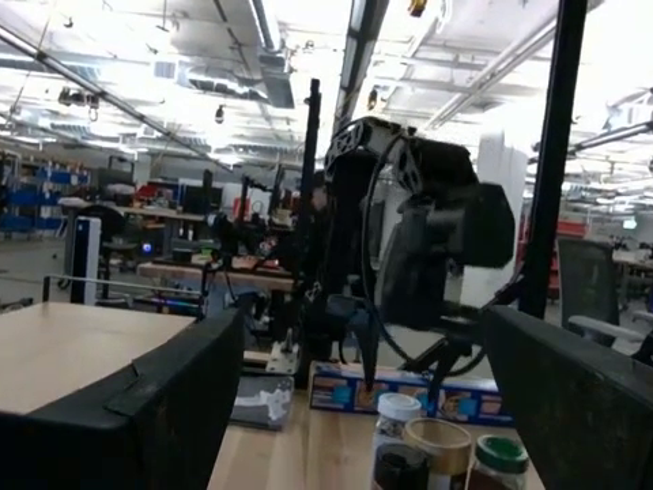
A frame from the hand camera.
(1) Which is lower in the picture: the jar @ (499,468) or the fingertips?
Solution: The jar @ (499,468).
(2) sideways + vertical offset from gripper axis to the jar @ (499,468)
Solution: 139 millimetres right, 245 millimetres down.
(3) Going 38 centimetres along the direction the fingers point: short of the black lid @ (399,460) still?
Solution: No.
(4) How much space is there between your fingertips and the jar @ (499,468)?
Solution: 339 millimetres.
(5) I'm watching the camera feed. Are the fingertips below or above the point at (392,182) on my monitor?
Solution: Below.
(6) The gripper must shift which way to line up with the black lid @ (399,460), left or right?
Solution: Right.
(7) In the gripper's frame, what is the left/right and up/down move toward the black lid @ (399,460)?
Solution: 50 millimetres right, 223 millimetres down.
